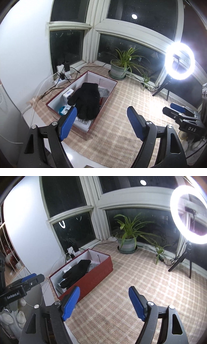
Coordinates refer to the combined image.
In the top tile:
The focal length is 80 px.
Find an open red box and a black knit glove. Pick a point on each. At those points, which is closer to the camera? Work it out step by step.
Open red box: pixel (98, 77), depth ≈ 45.2 cm
Black knit glove: pixel (86, 100), depth ≈ 30.5 cm
Compare the depths: 30.5 < 45.2
Answer: black knit glove
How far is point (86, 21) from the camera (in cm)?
50.5
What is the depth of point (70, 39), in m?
0.493
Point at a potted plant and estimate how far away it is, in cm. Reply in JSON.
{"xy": [119, 69], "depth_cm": 55.2}
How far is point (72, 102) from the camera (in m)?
0.294
